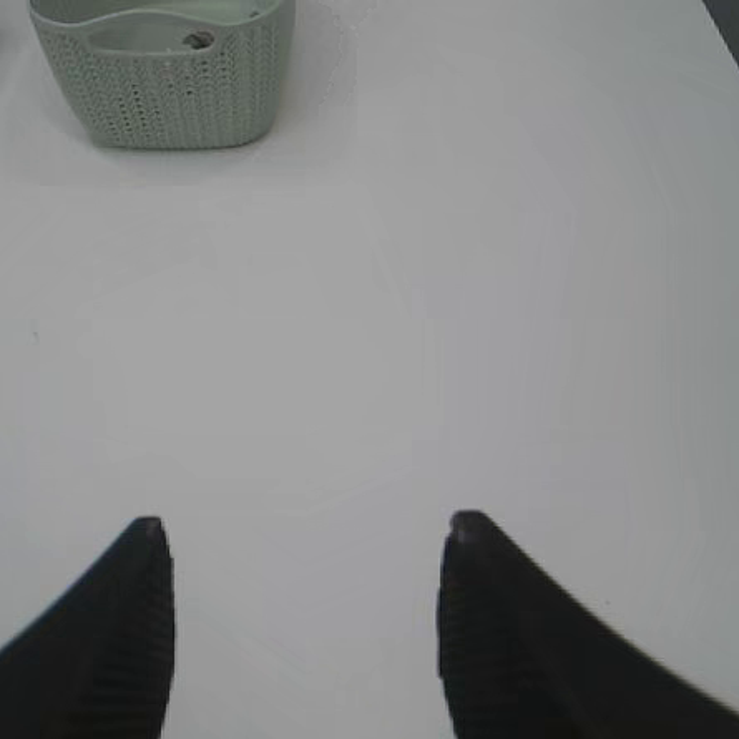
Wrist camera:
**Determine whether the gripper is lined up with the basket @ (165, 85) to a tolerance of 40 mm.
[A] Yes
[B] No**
B

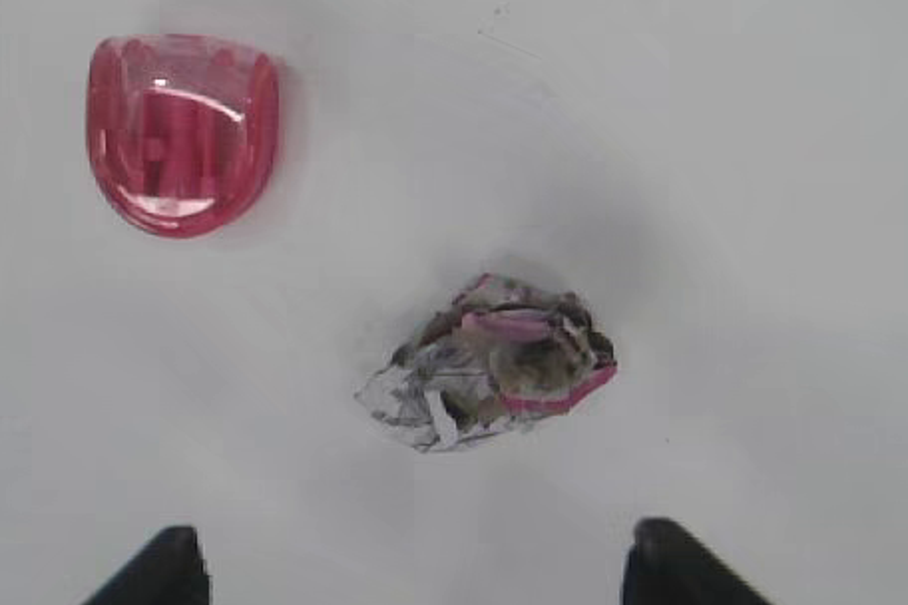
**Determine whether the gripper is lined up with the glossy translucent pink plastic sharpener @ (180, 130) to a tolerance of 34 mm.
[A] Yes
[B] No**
B

